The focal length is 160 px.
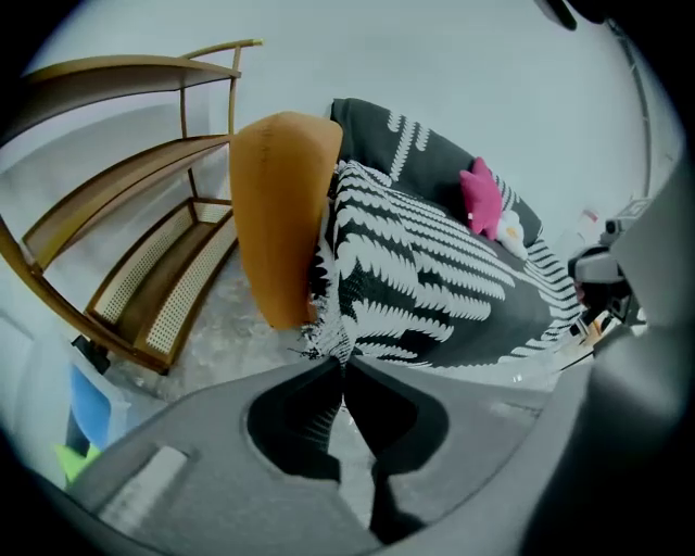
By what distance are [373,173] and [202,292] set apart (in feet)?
2.499

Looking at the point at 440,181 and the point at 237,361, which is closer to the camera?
the point at 237,361

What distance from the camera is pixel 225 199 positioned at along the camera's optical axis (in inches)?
24.53

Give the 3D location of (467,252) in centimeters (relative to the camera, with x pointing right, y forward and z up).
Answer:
(34.0, 39.4, 6.4)

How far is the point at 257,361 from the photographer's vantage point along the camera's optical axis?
409mm

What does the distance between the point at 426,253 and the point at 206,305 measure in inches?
26.61

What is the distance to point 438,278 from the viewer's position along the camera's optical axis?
0.906ft

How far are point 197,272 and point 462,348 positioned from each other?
2.634 ft

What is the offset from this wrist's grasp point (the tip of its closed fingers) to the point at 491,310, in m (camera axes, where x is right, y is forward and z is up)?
(0.347, 0.208, -0.031)

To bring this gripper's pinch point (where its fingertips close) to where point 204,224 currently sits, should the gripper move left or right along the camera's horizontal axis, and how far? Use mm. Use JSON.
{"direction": "left", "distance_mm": 735}

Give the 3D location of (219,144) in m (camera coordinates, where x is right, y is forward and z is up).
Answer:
(-0.417, 0.375, 0.434)

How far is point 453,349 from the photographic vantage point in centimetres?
32.8

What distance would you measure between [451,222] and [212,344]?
0.892 metres

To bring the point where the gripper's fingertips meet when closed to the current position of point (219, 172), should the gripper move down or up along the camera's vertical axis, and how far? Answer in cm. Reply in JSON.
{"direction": "up", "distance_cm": 49.8}

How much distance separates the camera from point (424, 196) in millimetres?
659

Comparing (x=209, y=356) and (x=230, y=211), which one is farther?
(x=230, y=211)

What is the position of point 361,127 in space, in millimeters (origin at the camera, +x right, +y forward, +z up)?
(57, 485, 550)

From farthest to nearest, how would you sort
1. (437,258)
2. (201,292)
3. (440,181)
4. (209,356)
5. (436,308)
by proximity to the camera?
(440,181)
(201,292)
(209,356)
(437,258)
(436,308)

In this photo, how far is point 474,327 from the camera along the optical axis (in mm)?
312

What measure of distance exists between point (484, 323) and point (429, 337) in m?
0.175

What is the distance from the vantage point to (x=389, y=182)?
0.598 m

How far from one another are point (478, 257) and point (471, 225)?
26.7 cm

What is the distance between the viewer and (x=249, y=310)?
19.78 inches

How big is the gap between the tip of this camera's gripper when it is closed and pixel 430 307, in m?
0.212

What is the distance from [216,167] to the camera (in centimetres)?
51.1

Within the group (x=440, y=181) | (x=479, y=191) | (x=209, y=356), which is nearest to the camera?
(x=209, y=356)

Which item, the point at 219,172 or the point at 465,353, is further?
the point at 219,172
